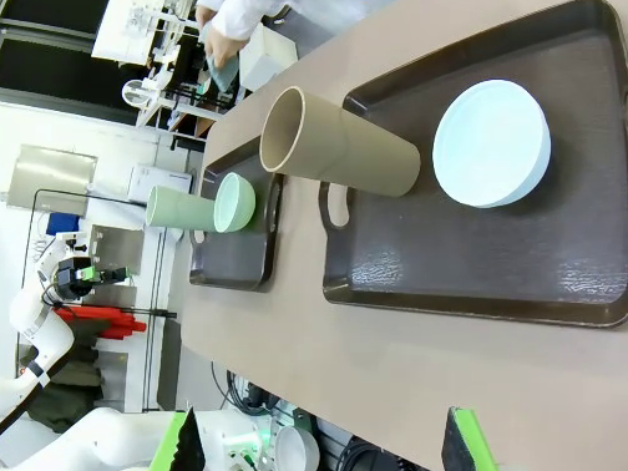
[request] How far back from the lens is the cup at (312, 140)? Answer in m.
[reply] Roughly 0.391m.
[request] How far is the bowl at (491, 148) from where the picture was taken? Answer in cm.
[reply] Roughly 34.5cm.
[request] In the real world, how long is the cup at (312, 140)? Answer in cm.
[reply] Roughly 17.2cm.
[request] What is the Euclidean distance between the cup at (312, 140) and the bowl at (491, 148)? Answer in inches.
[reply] Roughly 6.2in.
